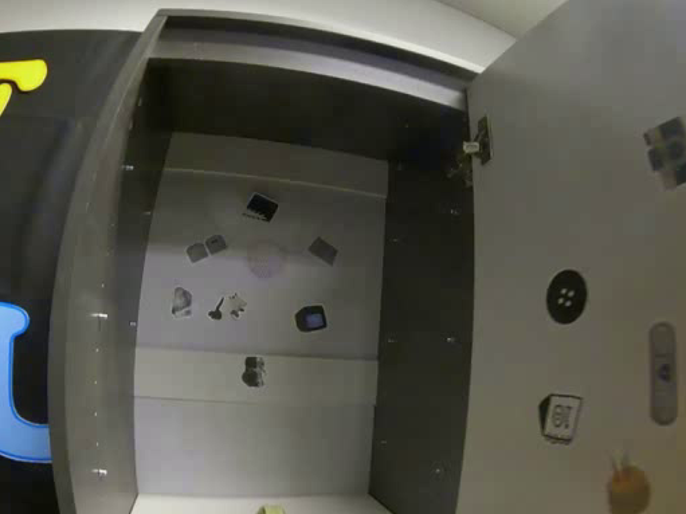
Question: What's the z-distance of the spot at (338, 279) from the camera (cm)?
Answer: 64.7 cm

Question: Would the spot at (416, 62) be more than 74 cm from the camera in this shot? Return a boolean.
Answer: False

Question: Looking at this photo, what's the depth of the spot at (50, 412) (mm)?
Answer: 236 mm

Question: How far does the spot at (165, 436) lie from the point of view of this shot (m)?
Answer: 0.509 m

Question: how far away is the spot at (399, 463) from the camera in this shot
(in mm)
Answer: 499 mm

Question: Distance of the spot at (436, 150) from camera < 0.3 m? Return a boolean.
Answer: False

